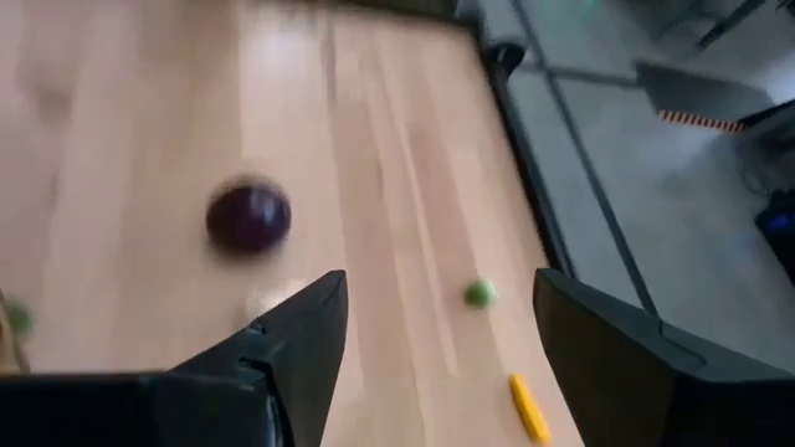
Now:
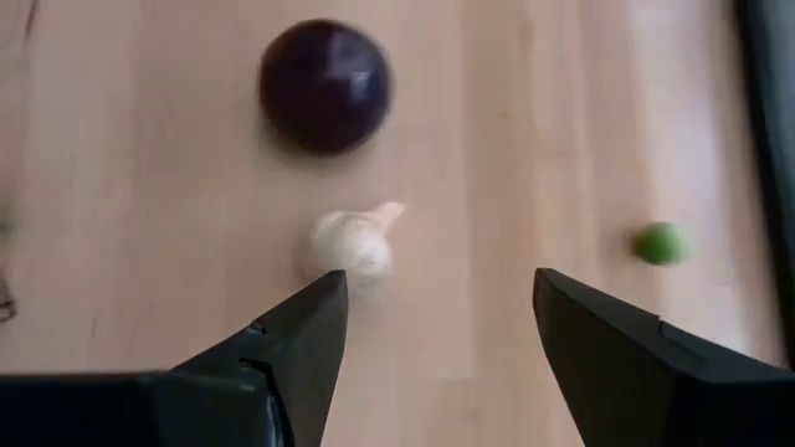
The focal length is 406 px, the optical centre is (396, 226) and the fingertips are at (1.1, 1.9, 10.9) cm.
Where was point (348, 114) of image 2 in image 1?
[263, 233]
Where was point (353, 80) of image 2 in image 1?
[265, 214]
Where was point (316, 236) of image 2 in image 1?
[247, 304]
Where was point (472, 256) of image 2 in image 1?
[357, 315]
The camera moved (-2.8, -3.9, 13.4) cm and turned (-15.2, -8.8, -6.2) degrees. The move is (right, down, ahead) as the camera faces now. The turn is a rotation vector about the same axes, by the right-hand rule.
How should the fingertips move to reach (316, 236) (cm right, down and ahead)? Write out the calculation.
Match in image 1: (247, 304)
Lens distortion: small
Without the rotation = (247, 304) rotated by (15.2, 8.8, 6.2) degrees = (314, 182)
Parallax in y = 182 - 236 = -54 px
Pixels from centre = 182 - 226 = -44 px
Depth = (focal length * move down - pixels from centre * move ahead) / parallax = (406 * (-3.9) - (-44) * 13.4) / (-54) = (-1583.4 - (-589.6)) / (-54) = -993.8 / (-54) = 18.4 cm
Right of the camera = (x - centre x) * depth / focal length = (316 - 396) * 18.4 / 406 = -3.6 cm
Down from the camera = (y - centre y) * depth / focal length = (236 - 226) * 18.4 / 406 = 0.5 cm
From the fingertips = (right, down, depth) - fingertips = (-3.6, 0.5, 18.4) - (1.1, 1.9, 10.9) = (-4.7, -1.4, 7.5) cm
Between the fingers? no
